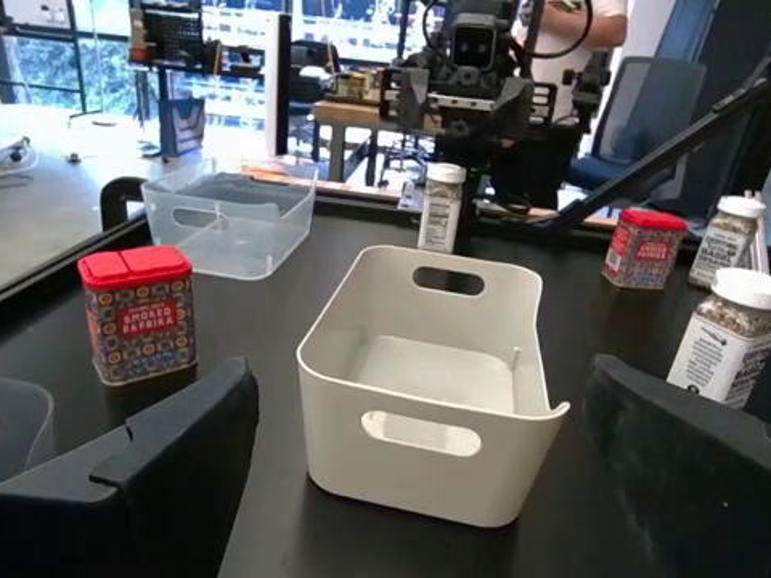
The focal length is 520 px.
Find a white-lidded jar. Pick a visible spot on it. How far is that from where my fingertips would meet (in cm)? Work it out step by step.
Where the fingertips would meet: pixel (420, 384), depth ≈ 11.0 cm
White-lidded jar: pixel (733, 328), depth ≈ 36.5 cm
Forward = object depth − fingertip depth = 36.5 − 11.0 = 25.5 cm
Right of the fingertips ≈ 24.5 cm
Down from the fingertips ≈ 0.5 cm
Straight-line distance = √(forward² + right² + down²) = √(25.5² + 24.5² + 0.5²) = 35.4 cm
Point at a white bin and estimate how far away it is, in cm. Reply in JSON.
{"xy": [416, 344], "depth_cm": 47.5}
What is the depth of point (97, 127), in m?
4.330
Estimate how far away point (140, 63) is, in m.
3.513
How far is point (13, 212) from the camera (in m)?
2.782
